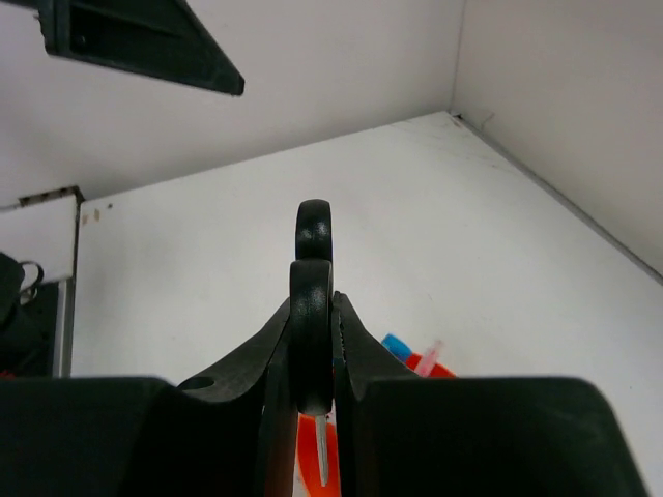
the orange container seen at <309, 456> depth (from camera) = 0.305 meters
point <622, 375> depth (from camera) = 0.427 meters
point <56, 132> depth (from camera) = 0.623 meters
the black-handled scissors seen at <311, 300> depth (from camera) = 0.109 meters
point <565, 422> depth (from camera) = 0.031 meters
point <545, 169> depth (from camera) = 0.666 meters
